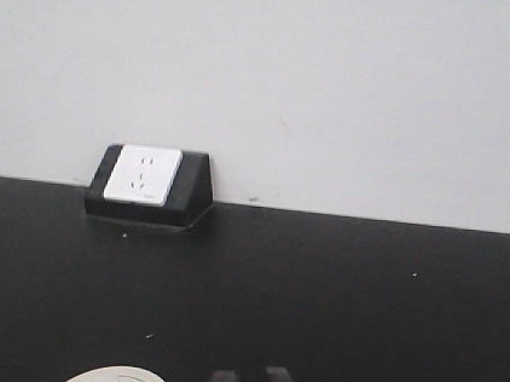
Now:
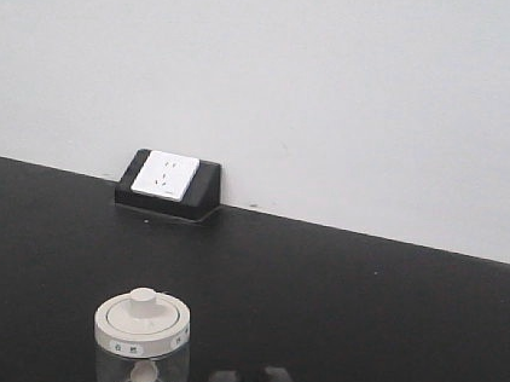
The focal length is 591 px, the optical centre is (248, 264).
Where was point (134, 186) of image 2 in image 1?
[106, 193]
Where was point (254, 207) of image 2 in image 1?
[254, 201]
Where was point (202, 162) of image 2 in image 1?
[185, 154]
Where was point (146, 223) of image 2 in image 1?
[125, 237]
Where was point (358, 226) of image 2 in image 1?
[383, 212]
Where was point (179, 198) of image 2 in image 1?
[161, 202]
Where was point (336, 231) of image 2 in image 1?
[357, 221]
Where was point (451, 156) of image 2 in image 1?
[495, 115]
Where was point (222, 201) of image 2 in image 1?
[215, 197]
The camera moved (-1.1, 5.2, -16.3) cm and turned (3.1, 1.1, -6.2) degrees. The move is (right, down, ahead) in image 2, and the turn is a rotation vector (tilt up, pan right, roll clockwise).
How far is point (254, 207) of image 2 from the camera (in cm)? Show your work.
Match in image 1: (254, 201)
Lens distortion: small
With the camera's turn undone = (254, 201) rotated by (-3.1, -1.1, 6.2) degrees = (248, 234)
Shift in y = 234 - 207 = 27 px
Pixels from centre = 234 - 264 = -30 px
Depth = (focal length · move down - pixels from centre · move ahead) / shift = (591 · 5.2 - (-30) · (-16.3)) / 27 = (3073.2 - 489) / 27 = 2584.2 / 27 = 95.7 cm
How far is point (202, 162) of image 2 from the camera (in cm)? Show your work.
Match in image 1: (185, 154)
Lens distortion: small
With the camera's turn undone = (185, 154) rotated by (-3.1, -1.1, 6.2) degrees = (185, 180)
Shift in y = 180 - 162 = 18 px
Pixels from centre = 180 - 264 = -84 px
Depth = (focal length · move down - pixels from centre · move ahead) / shift = (591 · 5.2 - (-84) · (-16.3)) / 18 = (3073.2 - 1369.2) / 18 = 1704 / 18 = 94.7 cm
